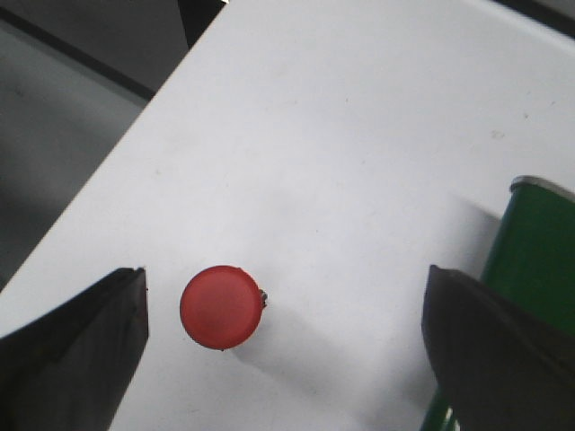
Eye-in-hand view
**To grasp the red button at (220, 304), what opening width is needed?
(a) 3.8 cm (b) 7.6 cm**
(a) 3.8 cm

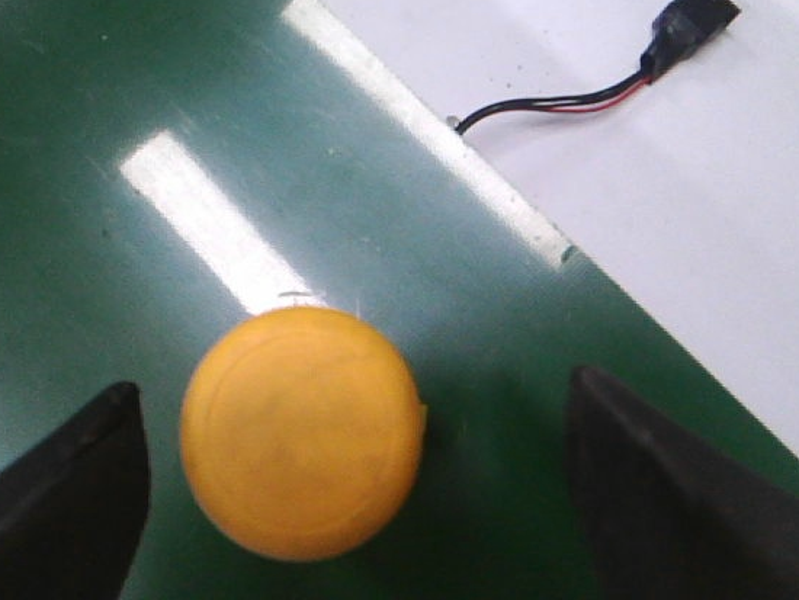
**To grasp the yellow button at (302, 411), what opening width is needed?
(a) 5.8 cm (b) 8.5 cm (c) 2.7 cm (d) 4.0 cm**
(d) 4.0 cm

